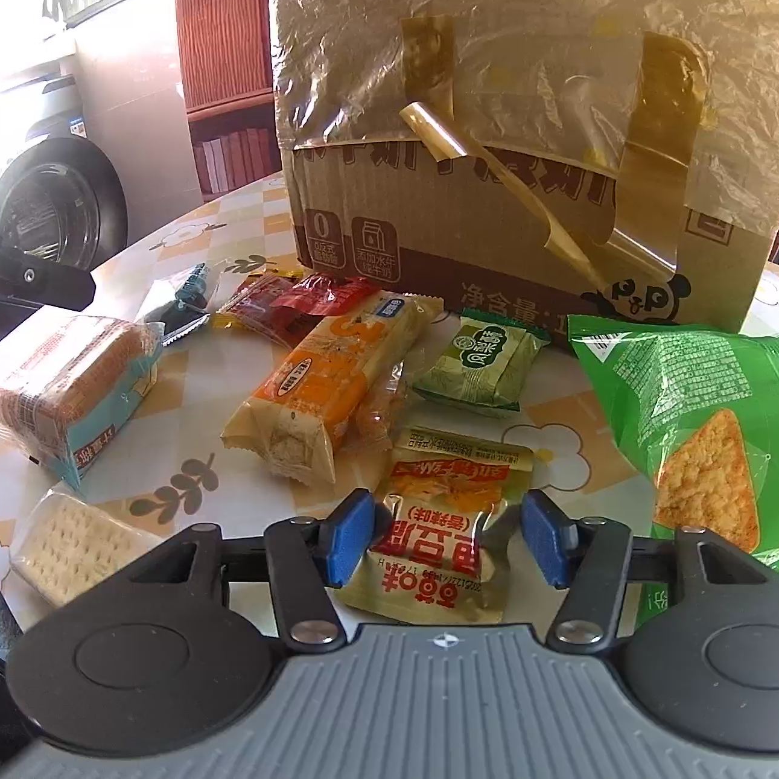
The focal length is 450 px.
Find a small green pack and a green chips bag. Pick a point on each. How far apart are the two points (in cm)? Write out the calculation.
Small green pack: pixel (485, 369), depth ≈ 20.2 cm
Green chips bag: pixel (738, 441), depth ≈ 11.4 cm
Difference across the image ≈ 7.5 cm
Depth difference = 20.2 - 11.4 = 8.8 cm
Total distance = sqrt(difference across the image^2 + depth difference^2) = sqrt(7.5^2 + 8.8^2) = 11.6 cm
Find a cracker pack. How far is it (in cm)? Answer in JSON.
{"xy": [75, 547], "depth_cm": 12.5}
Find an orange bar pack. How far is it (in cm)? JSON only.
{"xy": [328, 387], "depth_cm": 17.8}
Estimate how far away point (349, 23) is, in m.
0.171
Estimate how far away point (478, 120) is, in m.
0.179
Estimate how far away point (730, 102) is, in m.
0.120
